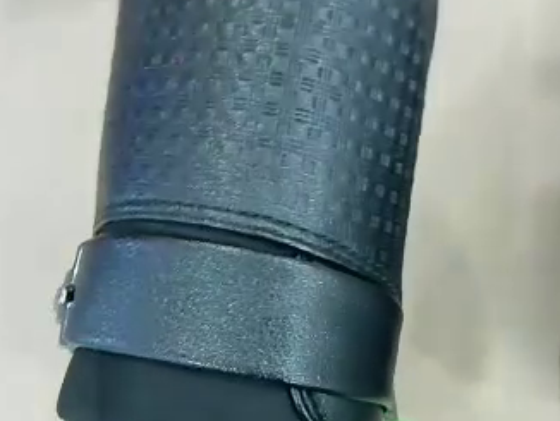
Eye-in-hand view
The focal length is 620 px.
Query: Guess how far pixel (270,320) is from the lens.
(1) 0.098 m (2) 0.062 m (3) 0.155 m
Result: (1)
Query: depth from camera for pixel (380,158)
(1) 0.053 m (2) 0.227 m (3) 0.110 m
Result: (3)
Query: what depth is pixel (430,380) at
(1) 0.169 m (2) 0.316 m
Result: (2)
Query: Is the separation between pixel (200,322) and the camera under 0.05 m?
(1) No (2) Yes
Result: (1)
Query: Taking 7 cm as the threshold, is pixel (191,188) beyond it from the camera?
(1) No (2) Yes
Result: (2)
